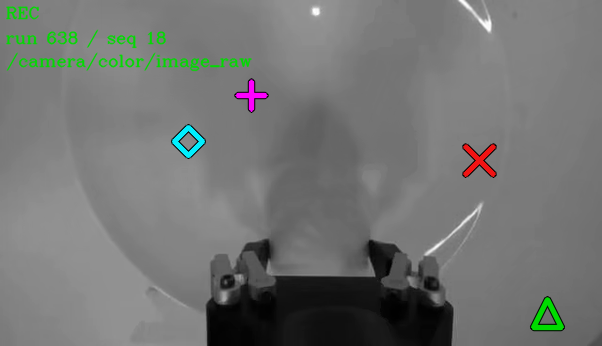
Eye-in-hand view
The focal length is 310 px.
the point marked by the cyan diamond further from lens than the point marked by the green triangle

no

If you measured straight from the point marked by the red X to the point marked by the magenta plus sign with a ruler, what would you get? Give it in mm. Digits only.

197

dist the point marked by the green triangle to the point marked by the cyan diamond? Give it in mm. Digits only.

359

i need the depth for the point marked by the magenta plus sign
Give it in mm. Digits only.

229

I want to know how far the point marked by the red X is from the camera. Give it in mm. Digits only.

262

